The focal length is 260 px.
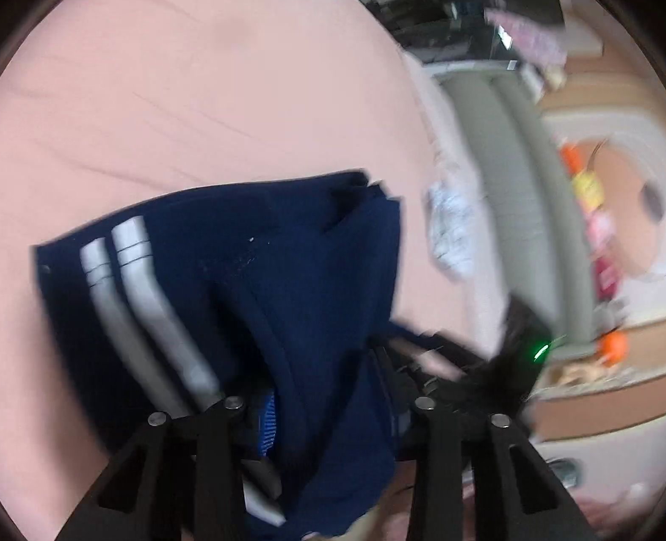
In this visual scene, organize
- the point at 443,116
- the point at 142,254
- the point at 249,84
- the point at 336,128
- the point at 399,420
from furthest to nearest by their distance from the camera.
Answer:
the point at 443,116
the point at 336,128
the point at 249,84
the point at 142,254
the point at 399,420

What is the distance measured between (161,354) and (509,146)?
4.306ft

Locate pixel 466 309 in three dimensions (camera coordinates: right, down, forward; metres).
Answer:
(0.240, 0.068, 0.420)

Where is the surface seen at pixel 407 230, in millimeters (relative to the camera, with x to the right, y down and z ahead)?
(94, -51, 318)

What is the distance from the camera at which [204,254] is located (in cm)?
12.7

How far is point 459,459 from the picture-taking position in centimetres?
4.8

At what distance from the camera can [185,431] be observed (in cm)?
6.0

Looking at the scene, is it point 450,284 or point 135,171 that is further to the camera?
point 450,284

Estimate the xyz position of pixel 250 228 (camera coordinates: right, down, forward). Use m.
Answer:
(-0.049, -0.025, 0.148)

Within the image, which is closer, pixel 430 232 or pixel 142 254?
pixel 142 254

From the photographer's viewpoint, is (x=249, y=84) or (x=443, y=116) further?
(x=443, y=116)

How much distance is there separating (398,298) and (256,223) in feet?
0.581

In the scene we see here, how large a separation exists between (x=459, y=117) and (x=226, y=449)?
140.0 cm

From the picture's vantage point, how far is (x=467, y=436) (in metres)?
0.060

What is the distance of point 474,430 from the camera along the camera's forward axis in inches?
2.41

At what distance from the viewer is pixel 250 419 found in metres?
0.070

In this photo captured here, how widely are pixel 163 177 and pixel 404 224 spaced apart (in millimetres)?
268

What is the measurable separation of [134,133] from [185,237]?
9.5 centimetres

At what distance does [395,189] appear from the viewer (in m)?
0.322

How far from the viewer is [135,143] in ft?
0.392

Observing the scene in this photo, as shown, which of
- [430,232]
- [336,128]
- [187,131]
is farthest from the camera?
[430,232]

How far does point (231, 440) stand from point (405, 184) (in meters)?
0.360

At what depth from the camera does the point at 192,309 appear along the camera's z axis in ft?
0.383
